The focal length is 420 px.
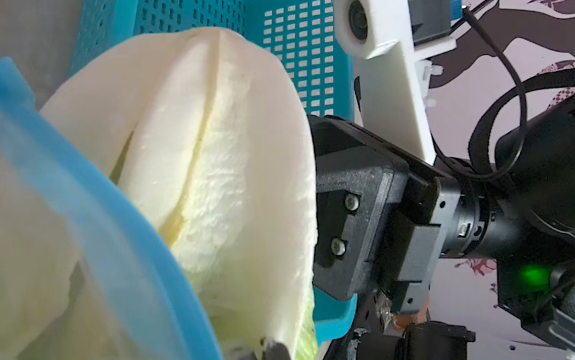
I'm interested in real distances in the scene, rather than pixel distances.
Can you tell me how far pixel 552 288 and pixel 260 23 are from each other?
34.0 centimetres

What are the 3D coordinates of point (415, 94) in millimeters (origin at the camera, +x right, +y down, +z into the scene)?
(59, -38, 200)

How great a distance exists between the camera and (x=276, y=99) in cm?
11.6

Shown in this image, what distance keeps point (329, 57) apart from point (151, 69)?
0.329 m

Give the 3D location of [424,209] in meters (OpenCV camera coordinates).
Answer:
(0.059, 0.011, 0.193)

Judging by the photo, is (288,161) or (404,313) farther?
(404,313)

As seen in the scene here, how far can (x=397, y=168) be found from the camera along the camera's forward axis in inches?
7.64

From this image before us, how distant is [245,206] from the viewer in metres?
0.108

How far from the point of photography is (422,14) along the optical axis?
0.192 meters

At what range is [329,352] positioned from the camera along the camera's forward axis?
53.6 centimetres

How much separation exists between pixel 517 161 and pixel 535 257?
0.225 feet

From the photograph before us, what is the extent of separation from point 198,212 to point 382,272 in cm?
12.9

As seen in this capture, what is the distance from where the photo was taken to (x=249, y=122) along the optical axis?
111mm

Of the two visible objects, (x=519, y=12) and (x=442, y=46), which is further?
(x=519, y=12)

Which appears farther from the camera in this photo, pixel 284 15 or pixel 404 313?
pixel 284 15

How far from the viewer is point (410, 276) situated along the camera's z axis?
0.198m

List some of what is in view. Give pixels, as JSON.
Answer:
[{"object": "zipper", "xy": [102, 217]}]

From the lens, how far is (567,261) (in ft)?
0.820
